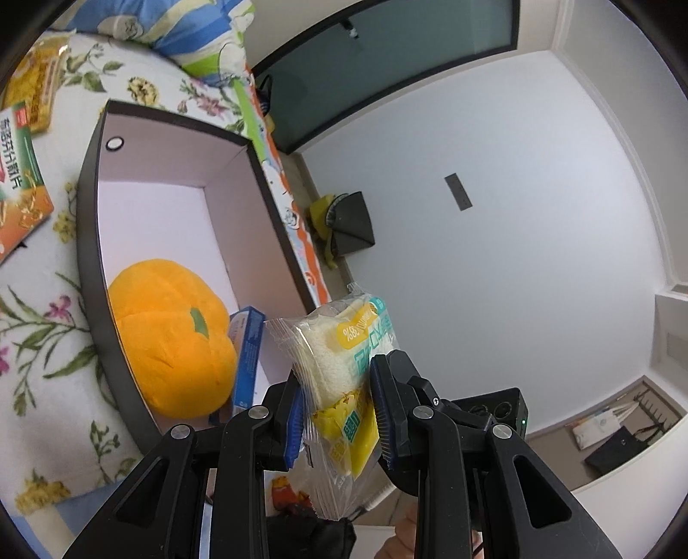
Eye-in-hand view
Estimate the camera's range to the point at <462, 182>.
60.0in.
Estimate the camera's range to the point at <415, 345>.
71.9in.
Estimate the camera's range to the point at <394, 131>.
64.7in.
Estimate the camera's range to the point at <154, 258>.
9.6in.
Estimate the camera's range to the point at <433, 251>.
66.3in.
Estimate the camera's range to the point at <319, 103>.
58.0in.
